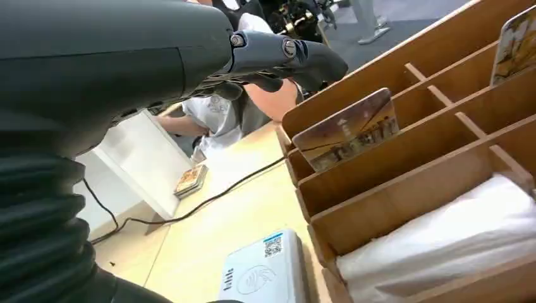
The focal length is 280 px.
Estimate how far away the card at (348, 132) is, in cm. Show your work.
Real size ~ 5.5 cm
Edges: (304, 156), (394, 108)
Size in the image = sqrt((394 - 304)**2 + (156 - 108)**2) = 102 px
Depth = focal length * real size / size in the image = 280 * 5.5 / 102 = 15.1 cm
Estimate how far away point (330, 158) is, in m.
0.17
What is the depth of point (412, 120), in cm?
18.0
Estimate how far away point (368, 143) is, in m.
0.16
